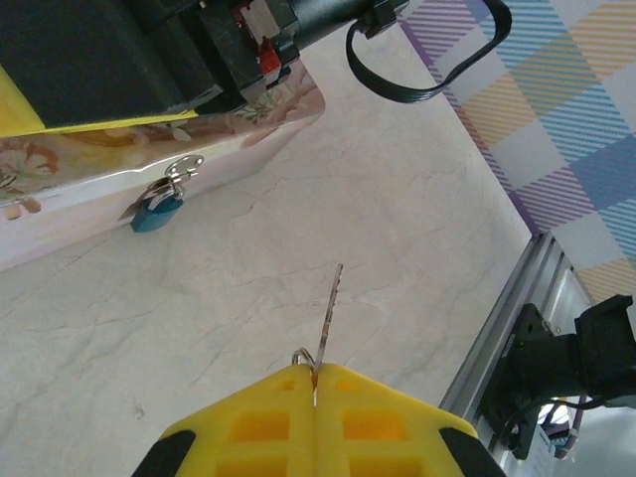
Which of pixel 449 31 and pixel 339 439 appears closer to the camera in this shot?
pixel 339 439

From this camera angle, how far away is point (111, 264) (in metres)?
0.230

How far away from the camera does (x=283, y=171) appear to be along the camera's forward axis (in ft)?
1.121

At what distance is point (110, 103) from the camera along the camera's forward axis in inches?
4.05

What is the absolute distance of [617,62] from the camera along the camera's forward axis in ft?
1.737

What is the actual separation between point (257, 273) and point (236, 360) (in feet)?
0.211

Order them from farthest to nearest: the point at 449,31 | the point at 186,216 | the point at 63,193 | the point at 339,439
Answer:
the point at 449,31, the point at 186,216, the point at 63,193, the point at 339,439

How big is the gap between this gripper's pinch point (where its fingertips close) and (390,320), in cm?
27.0

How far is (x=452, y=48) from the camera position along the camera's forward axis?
643 mm

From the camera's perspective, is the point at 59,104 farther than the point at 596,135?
No

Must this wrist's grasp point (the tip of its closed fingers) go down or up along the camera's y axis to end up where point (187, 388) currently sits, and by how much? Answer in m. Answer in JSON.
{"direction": "down", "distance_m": 0.053}

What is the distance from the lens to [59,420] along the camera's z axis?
0.190 m

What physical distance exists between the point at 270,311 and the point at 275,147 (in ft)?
0.387

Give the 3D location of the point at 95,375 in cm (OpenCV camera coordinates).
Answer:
(-11.5, 7.2, 20.5)

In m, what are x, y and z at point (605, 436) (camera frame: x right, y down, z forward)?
(0.388, 0.261, 0.512)

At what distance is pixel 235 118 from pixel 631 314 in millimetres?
377

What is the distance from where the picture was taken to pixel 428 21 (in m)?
0.649

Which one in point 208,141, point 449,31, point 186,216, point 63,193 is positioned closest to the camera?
point 63,193

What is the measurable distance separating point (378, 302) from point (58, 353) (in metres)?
0.244

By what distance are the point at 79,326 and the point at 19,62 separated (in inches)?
6.12

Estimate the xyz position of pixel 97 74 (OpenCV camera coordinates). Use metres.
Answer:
(-0.055, -0.043, 0.100)

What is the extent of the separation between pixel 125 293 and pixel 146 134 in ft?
0.332

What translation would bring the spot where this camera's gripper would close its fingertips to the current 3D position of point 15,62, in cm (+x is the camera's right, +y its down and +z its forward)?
(-7.4, -7.9, 0.2)

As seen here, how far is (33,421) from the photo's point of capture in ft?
0.603

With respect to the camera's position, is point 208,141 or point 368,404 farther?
point 208,141

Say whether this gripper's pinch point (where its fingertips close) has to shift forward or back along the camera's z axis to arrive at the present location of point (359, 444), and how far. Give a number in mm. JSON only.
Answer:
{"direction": "back", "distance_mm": 32}

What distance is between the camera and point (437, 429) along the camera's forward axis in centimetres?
6.3
